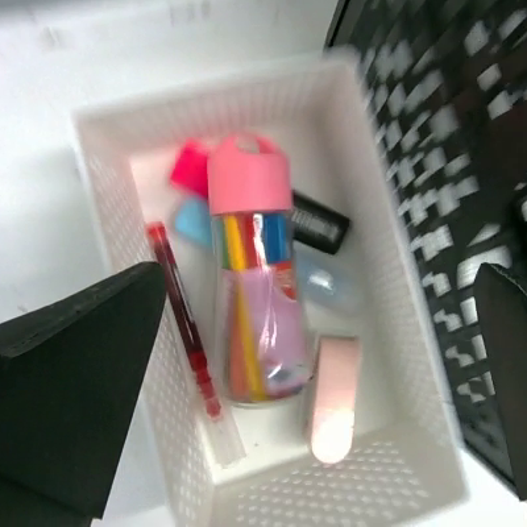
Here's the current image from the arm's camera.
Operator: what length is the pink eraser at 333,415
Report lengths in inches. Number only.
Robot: 2.5
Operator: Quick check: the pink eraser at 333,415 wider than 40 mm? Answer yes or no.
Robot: No
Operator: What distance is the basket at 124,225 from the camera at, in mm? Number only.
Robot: 256
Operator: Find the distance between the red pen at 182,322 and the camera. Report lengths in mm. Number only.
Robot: 292
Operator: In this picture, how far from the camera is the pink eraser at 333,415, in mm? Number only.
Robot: 264
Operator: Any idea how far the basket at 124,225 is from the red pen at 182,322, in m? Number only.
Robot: 0.068
